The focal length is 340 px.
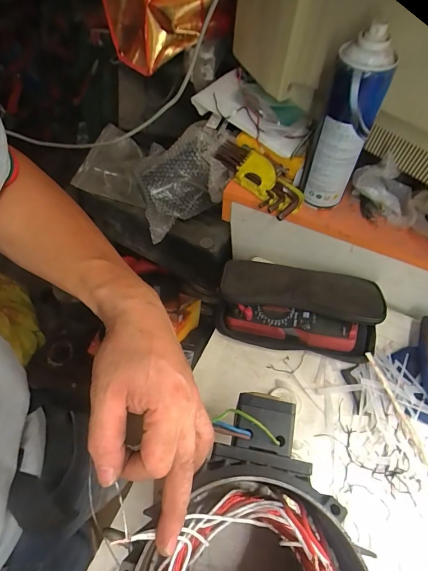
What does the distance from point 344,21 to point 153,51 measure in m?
0.32

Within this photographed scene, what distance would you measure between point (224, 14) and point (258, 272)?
0.47 metres

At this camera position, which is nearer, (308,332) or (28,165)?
(28,165)

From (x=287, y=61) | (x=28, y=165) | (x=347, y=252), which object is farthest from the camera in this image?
(x=287, y=61)

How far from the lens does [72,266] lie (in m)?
0.28

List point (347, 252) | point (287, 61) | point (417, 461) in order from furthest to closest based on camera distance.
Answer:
point (287, 61), point (347, 252), point (417, 461)

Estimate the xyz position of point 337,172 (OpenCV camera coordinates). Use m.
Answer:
(0.167, -0.153, 0.454)

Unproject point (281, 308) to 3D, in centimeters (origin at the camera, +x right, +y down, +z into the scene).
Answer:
(9.9, 3.4, 49.2)

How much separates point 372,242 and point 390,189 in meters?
0.09

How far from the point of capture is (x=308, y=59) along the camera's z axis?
2.285 ft

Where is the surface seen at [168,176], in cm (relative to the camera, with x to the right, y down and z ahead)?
(-7.6, -18.4, 56.6)

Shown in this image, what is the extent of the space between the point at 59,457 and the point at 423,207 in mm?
561

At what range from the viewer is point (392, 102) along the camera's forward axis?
1.283ft

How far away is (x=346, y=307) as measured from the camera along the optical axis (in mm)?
463

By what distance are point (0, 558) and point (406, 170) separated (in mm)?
601

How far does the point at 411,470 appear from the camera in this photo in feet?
1.40

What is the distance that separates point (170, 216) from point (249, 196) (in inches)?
6.27

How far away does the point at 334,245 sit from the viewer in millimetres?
509

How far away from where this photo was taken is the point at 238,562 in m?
0.39

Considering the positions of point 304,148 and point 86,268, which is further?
point 304,148

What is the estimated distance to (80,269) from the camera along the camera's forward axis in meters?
0.28

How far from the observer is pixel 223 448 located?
0.31 meters
